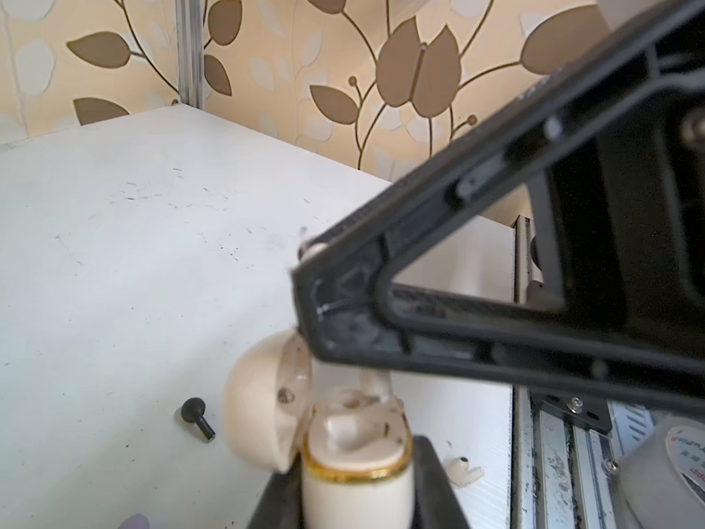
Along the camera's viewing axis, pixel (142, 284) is 14 inches out.
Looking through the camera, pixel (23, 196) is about 17 inches away.
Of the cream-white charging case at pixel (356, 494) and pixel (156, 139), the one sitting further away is pixel (156, 139).
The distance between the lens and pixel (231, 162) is 24 inches.
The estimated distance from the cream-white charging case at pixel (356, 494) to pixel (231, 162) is 24 inches.
